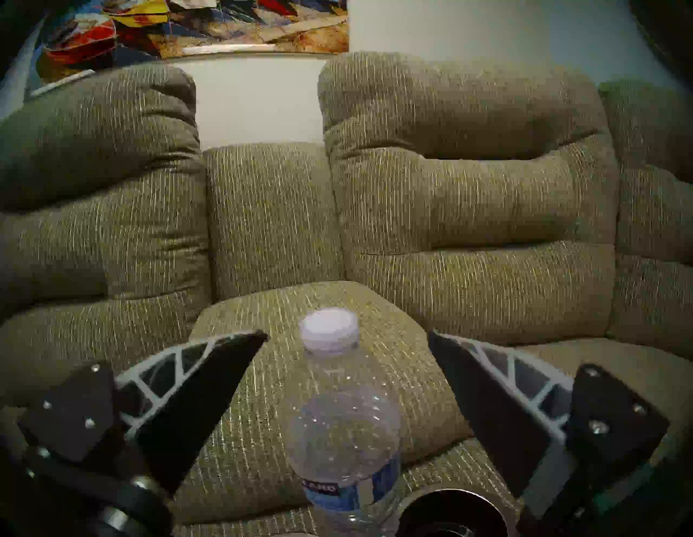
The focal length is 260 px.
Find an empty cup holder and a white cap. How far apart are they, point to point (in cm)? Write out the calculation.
Empty cup holder: at (449, 513), depth ~ 18.6 cm
White cap: at (329, 329), depth ~ 11.9 cm
Offset across the image ~ 21.4 cm
Depth offset = 18.6 - 11.9 = 6.7 cm
Straight-line distance = sqrt(offset across the image**2 + depth offset**2) = sqrt(21.4**2 + 6.7**2) = 22.4 cm
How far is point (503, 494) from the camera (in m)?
0.186
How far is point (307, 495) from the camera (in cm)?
12.8
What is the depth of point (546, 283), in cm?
49.2
